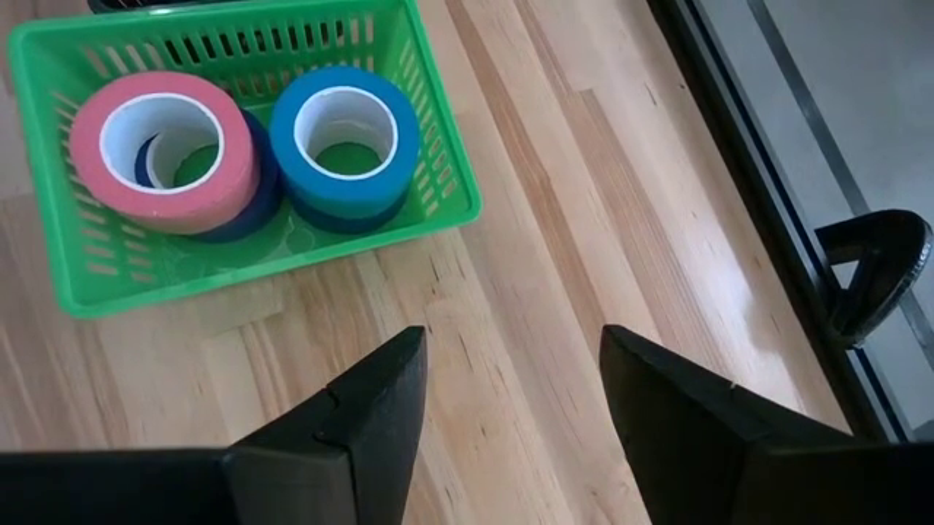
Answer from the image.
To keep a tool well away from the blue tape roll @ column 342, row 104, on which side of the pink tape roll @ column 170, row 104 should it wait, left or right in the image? Left
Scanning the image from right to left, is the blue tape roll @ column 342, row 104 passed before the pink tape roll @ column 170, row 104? Yes
